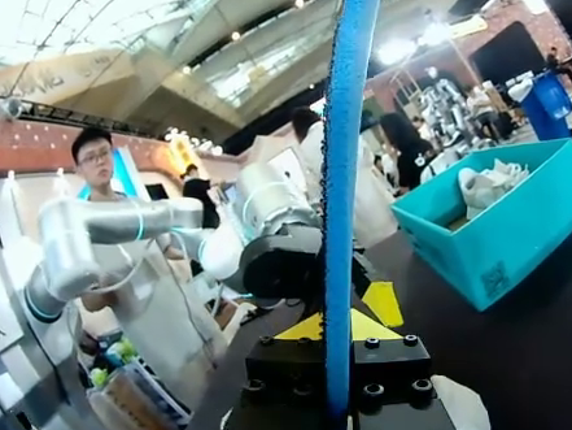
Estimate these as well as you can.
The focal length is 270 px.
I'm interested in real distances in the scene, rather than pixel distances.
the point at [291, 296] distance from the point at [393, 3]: 294.1 inches
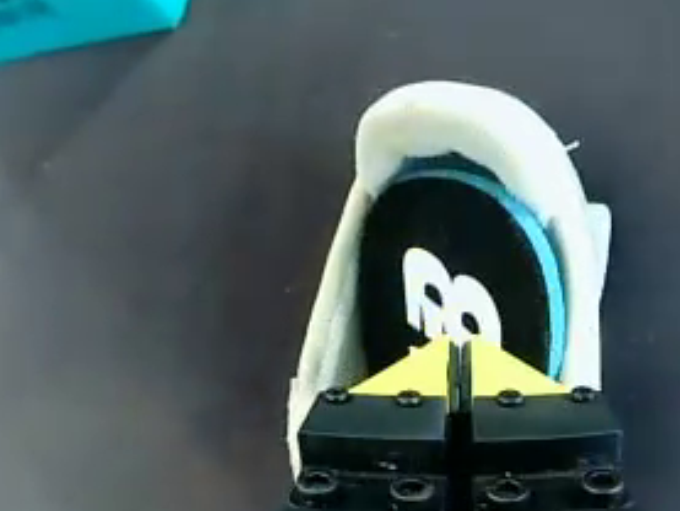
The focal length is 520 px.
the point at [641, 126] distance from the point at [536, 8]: 3.0 inches
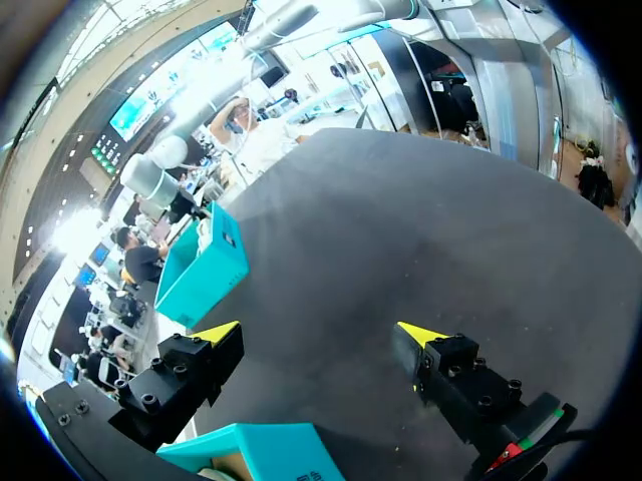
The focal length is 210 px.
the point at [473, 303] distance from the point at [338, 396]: 9.1 inches
